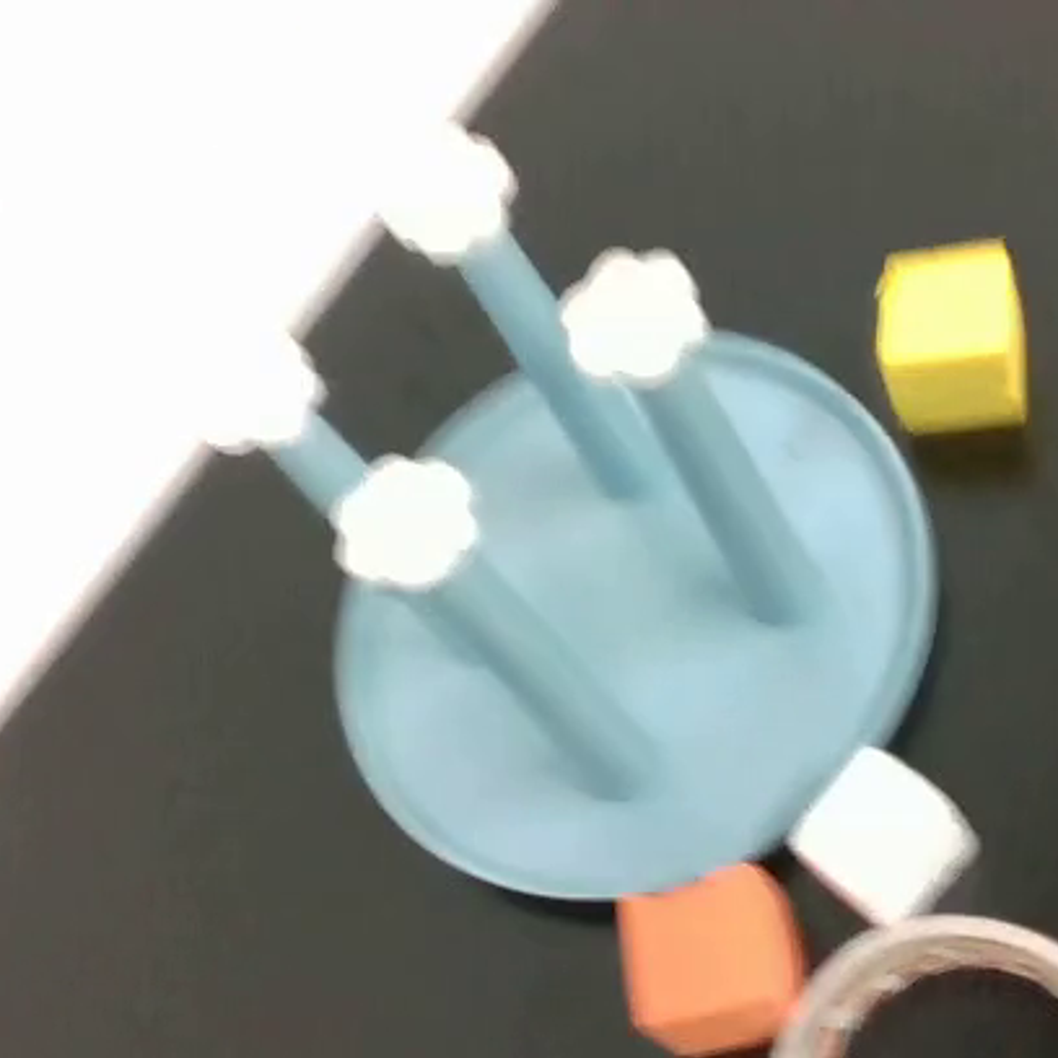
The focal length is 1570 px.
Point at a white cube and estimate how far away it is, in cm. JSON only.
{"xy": [880, 836], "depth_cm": 39.6}
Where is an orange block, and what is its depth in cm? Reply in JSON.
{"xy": [711, 958], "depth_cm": 39.0}
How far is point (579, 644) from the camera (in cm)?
49.4
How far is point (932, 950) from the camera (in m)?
0.391
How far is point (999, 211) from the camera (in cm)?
51.7
